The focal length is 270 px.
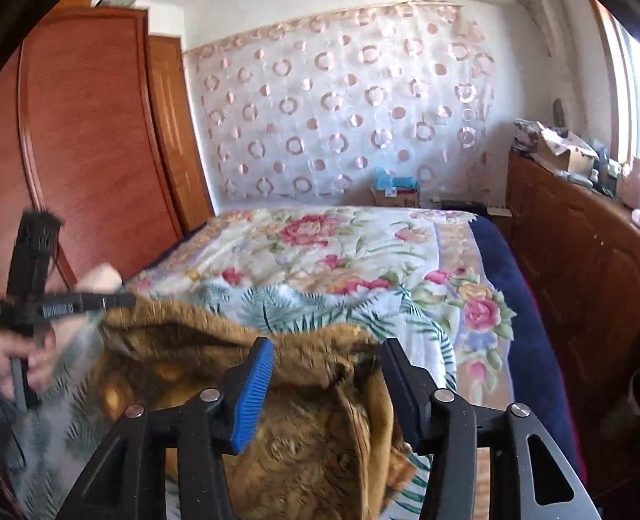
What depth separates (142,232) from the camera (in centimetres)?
109.3

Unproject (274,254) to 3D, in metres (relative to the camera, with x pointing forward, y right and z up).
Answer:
(1.108, -0.188, 0.025)

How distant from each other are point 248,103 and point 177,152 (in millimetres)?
680

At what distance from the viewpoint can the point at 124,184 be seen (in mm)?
949

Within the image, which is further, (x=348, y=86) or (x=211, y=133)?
(x=211, y=133)

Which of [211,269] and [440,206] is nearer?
[211,269]

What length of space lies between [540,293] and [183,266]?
6.033 feet

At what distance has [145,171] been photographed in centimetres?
106.3

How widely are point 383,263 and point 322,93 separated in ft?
4.549

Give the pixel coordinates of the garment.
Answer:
(311, 423)

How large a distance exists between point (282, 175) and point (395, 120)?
95.7 centimetres

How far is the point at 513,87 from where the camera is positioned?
120.0 cm

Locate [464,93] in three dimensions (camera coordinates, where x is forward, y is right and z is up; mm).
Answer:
(1349, 941, 1129)

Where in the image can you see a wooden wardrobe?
[90, 154]

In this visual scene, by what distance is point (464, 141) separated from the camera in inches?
60.22

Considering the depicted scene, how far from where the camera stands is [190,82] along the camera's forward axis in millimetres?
1742

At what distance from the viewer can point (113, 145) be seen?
0.849 meters

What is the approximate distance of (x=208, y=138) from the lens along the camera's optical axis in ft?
6.599

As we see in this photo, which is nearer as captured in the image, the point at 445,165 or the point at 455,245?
the point at 455,245
